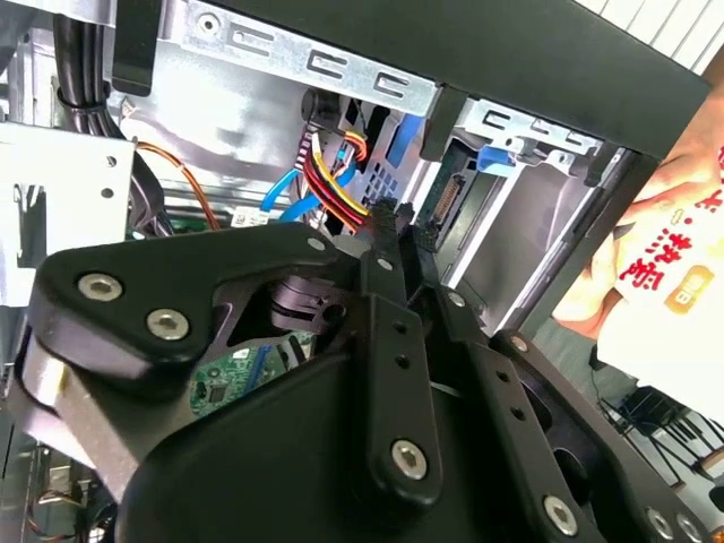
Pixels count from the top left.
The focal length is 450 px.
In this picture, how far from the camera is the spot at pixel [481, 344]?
Around 0.111 meters.
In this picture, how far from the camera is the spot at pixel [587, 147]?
Around 0.191 meters.
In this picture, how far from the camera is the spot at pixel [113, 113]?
Around 0.258 meters.
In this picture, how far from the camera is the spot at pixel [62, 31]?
Around 0.117 meters.
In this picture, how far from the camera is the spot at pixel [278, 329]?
Around 0.108 meters.
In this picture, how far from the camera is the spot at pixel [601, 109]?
Around 0.174 meters.
